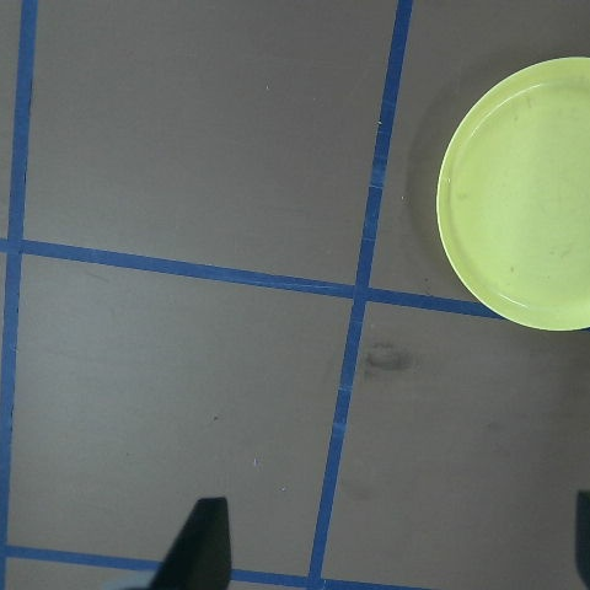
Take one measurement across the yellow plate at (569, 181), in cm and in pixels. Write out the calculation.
Physical span ≈ 18.6 cm
Edge pixels: (568, 58), (568, 328)
Span in the image = 328 - 58 = 270 px
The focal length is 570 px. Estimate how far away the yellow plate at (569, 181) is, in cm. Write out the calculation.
Depth = focal length * physical span / span in the image = 570 * 18.6 / 270 = 39.3 cm
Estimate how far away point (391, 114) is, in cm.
39.1
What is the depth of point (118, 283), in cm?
40.3
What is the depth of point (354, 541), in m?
0.450
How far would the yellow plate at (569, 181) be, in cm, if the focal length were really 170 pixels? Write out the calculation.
Depth = focal length * physical span / span in the image = 170 * 18.6 / 270 = 11.7 cm
